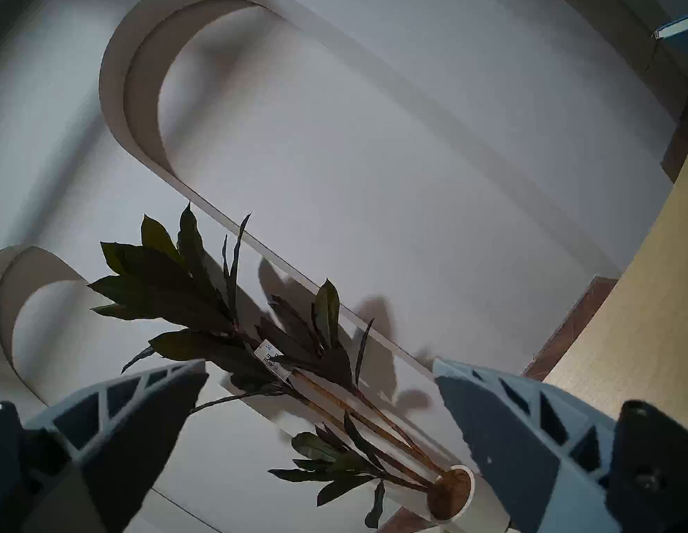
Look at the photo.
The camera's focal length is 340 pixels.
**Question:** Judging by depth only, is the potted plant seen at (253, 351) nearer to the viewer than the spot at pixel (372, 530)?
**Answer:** Yes.

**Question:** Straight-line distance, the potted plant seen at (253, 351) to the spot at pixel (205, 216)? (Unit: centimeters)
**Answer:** 50.3 centimeters.

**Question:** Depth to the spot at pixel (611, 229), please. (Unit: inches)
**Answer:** 49.6 inches.

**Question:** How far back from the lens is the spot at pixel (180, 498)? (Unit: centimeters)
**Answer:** 144.2 centimeters.

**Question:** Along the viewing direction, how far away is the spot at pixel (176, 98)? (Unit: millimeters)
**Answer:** 1287 millimeters.

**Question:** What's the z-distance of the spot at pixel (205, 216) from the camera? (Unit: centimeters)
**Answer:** 114.5 centimeters.

